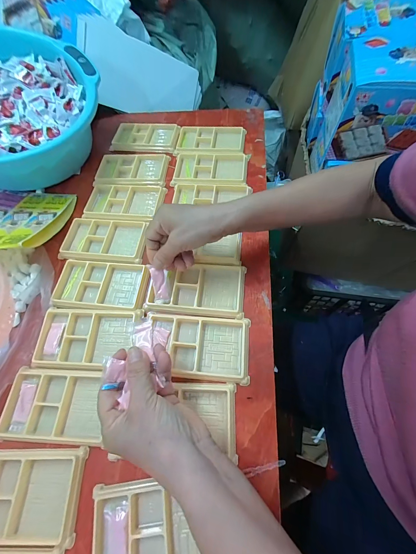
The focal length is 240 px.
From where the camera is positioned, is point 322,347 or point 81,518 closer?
point 81,518

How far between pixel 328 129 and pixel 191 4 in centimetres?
55.1

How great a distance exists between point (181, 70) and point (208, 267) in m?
0.520

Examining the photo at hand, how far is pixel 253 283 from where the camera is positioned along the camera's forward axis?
34.7 centimetres

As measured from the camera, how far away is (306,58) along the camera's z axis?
73.5 centimetres

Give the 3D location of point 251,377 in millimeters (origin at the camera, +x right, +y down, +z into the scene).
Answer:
(53, 124, 297)

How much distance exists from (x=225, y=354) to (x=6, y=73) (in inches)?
23.36

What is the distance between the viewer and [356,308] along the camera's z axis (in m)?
0.835

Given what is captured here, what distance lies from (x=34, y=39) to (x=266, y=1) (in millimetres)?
744

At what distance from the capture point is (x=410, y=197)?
0.802 ft

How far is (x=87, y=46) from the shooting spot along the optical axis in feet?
1.642

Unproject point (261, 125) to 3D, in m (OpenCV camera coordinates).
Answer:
(0.110, -0.309, 0.493)

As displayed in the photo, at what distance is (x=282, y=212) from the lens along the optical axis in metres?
0.299

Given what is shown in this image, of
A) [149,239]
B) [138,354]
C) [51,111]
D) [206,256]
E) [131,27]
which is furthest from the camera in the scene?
[131,27]

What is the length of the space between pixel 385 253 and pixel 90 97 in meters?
0.730

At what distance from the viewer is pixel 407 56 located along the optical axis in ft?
1.220

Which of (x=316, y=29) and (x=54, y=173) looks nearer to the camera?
(x=54, y=173)

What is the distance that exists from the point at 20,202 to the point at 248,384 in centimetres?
47.1

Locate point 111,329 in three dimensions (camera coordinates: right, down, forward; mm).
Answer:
(-131, 71, 328)

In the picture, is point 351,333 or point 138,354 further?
point 351,333

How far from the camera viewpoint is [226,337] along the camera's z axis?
1.040 ft

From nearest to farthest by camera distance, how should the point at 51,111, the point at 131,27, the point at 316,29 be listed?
the point at 51,111 < the point at 131,27 < the point at 316,29

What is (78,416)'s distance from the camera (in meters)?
0.286
